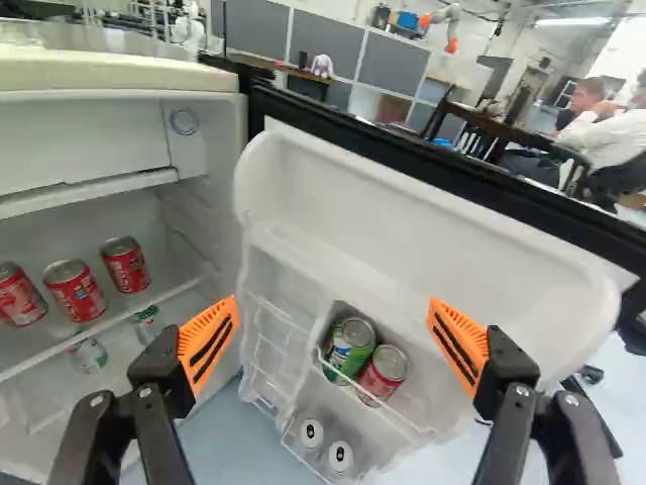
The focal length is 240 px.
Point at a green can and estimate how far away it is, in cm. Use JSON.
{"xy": [353, 341], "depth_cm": 35.0}
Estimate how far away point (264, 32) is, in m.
2.50
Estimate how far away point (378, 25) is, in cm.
271.7
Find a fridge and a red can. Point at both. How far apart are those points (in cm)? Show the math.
Fridge: pixel (254, 192), depth ≈ 31.5 cm
Red can: pixel (122, 255), depth ≈ 41.6 cm
Difference in the image plane ≈ 28.0 cm
Depth difference = 41.6 - 31.5 = 10.1 cm
Total distance = √(difference in the image plane² + depth difference²) = √(28.0² + 10.1²) = 29.8 cm
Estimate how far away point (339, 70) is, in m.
2.89
